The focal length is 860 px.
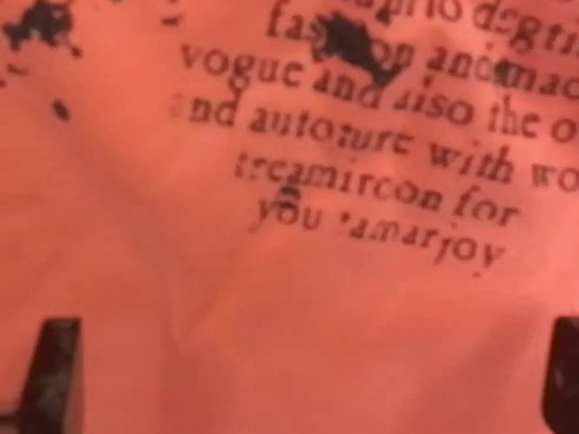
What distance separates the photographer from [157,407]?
0.19 m

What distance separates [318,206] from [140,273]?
0.04 meters

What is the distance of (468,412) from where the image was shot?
19.2cm

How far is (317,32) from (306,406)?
8.0 cm

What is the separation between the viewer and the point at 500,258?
0.18 metres

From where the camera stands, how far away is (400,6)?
156 millimetres

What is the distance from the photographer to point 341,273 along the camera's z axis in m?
0.18

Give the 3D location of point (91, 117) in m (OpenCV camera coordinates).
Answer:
(-0.036, -0.018, 0.155)

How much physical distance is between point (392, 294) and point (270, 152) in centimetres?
4.0

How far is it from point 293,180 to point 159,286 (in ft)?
0.12

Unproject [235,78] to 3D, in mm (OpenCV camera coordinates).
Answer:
(-10, -25, 158)

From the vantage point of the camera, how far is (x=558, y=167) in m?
0.17

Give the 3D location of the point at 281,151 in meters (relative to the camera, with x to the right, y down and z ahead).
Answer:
(-0.002, -0.012, 0.165)

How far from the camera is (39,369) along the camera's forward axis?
0.425ft

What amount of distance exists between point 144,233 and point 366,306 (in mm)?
48

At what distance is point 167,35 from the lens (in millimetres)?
153

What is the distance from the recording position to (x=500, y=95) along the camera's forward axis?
167 mm
